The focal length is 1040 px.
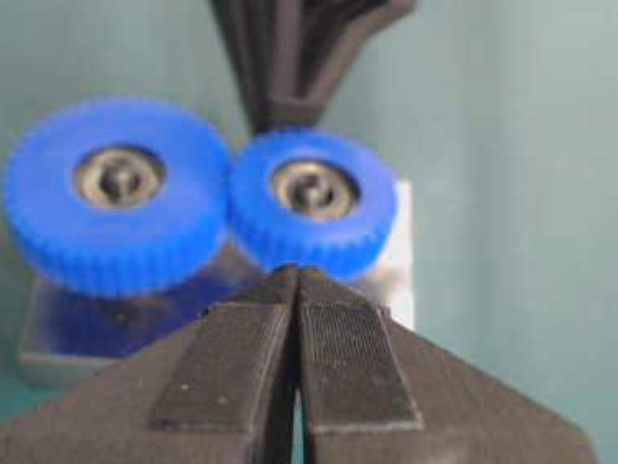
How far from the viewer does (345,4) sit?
0.38 m

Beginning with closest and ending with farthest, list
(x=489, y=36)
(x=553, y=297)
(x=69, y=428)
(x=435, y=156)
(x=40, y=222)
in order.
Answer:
(x=69, y=428) → (x=40, y=222) → (x=553, y=297) → (x=435, y=156) → (x=489, y=36)

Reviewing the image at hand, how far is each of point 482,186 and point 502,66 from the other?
0.08 meters

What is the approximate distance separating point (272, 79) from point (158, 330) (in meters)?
0.10

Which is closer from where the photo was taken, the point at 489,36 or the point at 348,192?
the point at 348,192

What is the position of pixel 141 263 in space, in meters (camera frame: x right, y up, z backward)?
(-0.058, -0.011, -0.359)

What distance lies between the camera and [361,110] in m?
0.50

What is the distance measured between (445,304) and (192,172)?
0.13 metres

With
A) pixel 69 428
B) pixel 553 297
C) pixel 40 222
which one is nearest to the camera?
pixel 69 428

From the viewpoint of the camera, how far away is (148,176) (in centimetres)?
38.6

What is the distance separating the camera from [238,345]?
0.12 m

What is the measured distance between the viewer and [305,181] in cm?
38.5

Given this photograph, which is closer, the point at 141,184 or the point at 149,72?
the point at 141,184

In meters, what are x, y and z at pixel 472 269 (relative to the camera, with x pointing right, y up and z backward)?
(0.071, -0.016, -0.452)

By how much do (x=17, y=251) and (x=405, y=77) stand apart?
20.6cm

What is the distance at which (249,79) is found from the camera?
1.308 ft

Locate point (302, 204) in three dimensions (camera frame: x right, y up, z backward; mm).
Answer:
(-2, 10, -380)

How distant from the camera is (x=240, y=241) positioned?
15.15 inches

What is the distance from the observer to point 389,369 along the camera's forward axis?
11.1cm

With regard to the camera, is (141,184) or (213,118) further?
(213,118)

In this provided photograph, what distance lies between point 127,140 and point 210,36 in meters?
0.15

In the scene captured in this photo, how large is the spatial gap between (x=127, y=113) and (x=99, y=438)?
0.32 metres

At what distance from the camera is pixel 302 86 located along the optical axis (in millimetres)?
393
